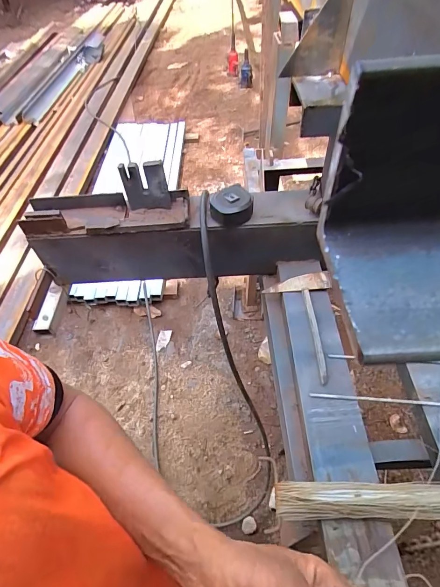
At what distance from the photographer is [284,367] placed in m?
0.721

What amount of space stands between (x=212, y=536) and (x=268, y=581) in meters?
0.057

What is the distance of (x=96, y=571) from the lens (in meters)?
0.245

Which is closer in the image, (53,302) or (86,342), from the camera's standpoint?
(53,302)

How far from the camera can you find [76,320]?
1.793 metres

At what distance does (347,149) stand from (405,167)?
2.0cm

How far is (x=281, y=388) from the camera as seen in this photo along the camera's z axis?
0.696 meters

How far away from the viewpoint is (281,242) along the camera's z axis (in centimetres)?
76.5

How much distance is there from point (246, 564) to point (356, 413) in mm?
394

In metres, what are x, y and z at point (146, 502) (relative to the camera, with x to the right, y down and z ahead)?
(-0.067, 0.192, 0.318)

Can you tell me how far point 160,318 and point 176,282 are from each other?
0.215 metres

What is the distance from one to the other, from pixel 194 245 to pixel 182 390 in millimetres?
916

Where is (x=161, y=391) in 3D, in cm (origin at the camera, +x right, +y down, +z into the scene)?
(-25.5, 43.1, 151.0)

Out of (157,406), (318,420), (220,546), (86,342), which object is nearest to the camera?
(220,546)

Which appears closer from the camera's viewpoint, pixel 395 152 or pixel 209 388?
pixel 395 152

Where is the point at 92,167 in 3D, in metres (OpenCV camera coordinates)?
(-0.932, -0.918, 2.513)

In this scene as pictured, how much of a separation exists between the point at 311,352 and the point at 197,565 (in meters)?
0.447

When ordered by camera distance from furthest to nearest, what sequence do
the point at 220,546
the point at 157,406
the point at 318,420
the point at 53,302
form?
the point at 157,406, the point at 53,302, the point at 318,420, the point at 220,546

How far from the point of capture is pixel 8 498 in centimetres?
19.2

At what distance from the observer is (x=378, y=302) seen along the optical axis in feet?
0.305

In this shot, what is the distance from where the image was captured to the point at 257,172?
3.646ft

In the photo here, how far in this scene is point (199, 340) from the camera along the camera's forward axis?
5.473 feet

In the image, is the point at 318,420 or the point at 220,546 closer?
the point at 220,546
